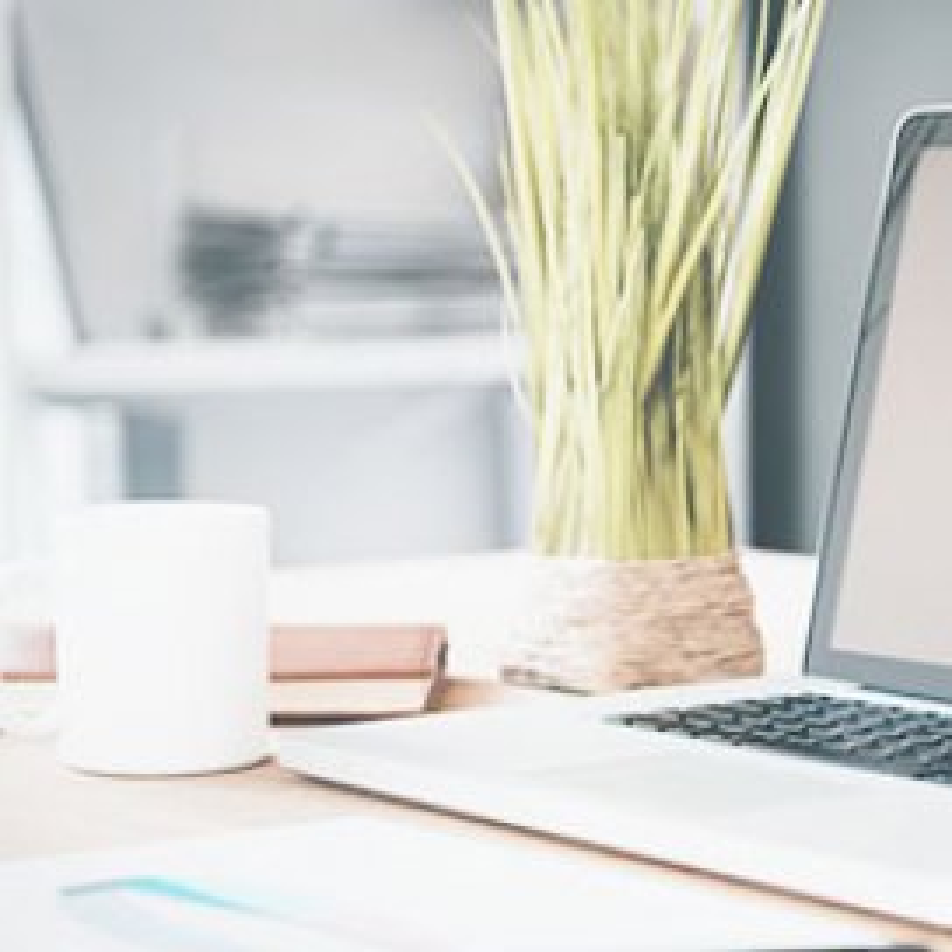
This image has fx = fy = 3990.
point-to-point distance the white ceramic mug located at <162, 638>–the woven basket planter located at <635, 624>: 0.25 metres
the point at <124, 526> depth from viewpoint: 1.45 metres
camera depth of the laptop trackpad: 1.36 metres
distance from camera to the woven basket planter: 1.65 metres
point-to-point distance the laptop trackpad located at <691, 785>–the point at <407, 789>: 0.11 metres
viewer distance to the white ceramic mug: 1.46 metres
